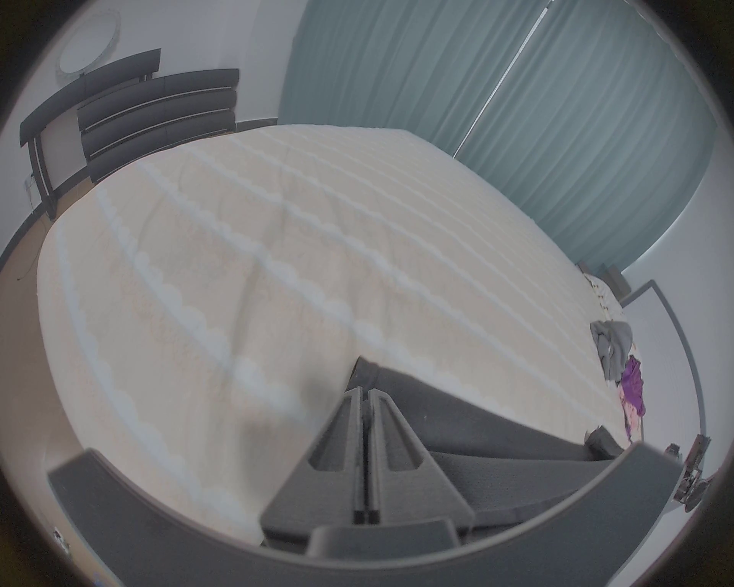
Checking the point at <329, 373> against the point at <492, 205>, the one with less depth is the point at <329, 373>.
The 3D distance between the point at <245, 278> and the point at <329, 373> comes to 10 centimetres.
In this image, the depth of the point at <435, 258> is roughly 25 centimetres.
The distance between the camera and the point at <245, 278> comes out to 14 centimetres.
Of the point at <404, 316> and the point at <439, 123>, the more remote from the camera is the point at <439, 123>.
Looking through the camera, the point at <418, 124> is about 109 centimetres away.
